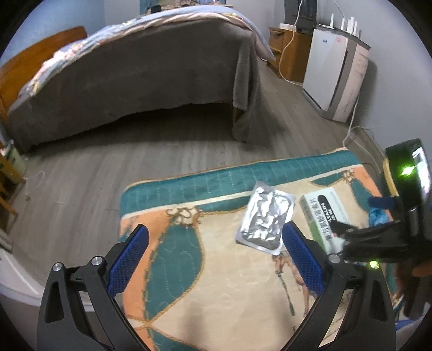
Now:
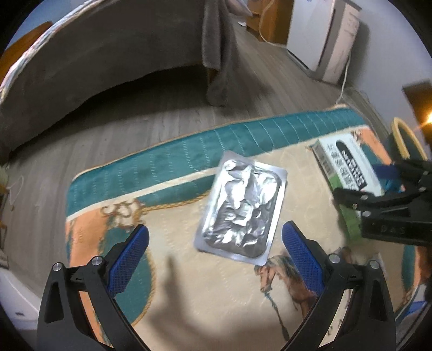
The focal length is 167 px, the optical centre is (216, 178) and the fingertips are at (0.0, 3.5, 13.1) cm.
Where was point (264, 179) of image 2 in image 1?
[280, 201]
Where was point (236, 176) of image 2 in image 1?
[263, 197]
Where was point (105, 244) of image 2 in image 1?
[165, 236]
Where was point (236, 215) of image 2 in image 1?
[263, 220]
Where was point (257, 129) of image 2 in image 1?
[277, 168]
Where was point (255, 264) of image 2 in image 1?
[272, 254]
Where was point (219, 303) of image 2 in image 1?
[248, 279]
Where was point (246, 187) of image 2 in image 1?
[270, 204]
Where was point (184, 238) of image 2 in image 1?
[228, 234]
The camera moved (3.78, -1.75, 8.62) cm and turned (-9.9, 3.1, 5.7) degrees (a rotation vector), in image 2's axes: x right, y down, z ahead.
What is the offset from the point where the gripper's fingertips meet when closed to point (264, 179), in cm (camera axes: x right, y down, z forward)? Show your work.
In image 1: (280, 201)
Lens distortion: too large to triangulate
Depth by eye ≈ 14.6 cm
Right of the camera = (x − centre x) × depth ÷ focal length = (264 − 216) × 14.6 ÷ 167 = 4.2 cm
Down from the camera = (y − centre y) × depth ÷ focal length = (179 − 178) × 14.6 ÷ 167 = 0.1 cm
Offset = (right, down, depth) − fingertips = (4.2, 0.1, 14.6) − (0.0, 3.5, 13.1) = (4.2, -3.4, 1.5) cm
If I closed now, would that point be between the fingertips? no
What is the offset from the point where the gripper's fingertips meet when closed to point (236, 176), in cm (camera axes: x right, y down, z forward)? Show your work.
In image 1: (263, 197)
Lens distortion: too large to triangulate
Depth by eye ≈ 15.0 cm
Right of the camera = (x − centre x) × depth ÷ focal length = (236 − 216) × 15.0 ÷ 167 = 1.8 cm
Down from the camera = (y − centre y) × depth ÷ focal length = (176 − 178) × 15.0 ÷ 167 = -0.2 cm
Offset = (right, down, depth) − fingertips = (1.8, -0.2, 15.0) − (0.0, 3.5, 13.1) = (1.8, -3.7, 1.9) cm
If I closed now, would that point be between the fingertips? no
